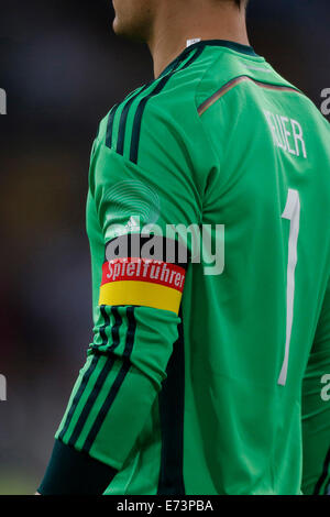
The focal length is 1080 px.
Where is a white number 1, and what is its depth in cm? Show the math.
Position in the image: (292, 270)
Edge pixels: (283, 384), (294, 190)
Apparent span = √((294 − 283)² + (384 − 190)²) = 194 px
Real span ≈ 26.0 cm
Depth = focal length × real span ÷ apparent span = 1080 × 26.0 ÷ 194 = 144.7 cm
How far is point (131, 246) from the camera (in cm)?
132.9
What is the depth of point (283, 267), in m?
1.43
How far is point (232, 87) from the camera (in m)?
1.43
